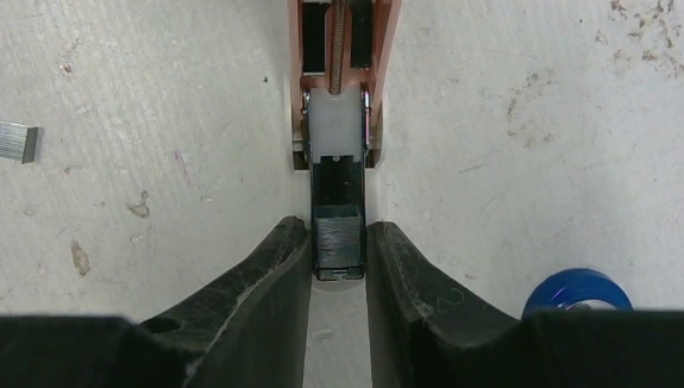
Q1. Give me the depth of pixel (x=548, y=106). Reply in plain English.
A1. It's roughly 6.4 inches from the lens.

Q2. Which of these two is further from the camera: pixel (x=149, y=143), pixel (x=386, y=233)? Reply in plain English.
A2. Pixel (x=149, y=143) sits farther back.

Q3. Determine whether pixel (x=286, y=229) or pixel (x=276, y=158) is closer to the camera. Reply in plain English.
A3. Pixel (x=286, y=229) is closer.

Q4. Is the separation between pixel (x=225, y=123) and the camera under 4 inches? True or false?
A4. False.

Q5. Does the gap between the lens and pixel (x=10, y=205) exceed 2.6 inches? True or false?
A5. True.

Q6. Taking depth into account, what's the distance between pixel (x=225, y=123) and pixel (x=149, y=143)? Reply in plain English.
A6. It comes to 0.9 inches.

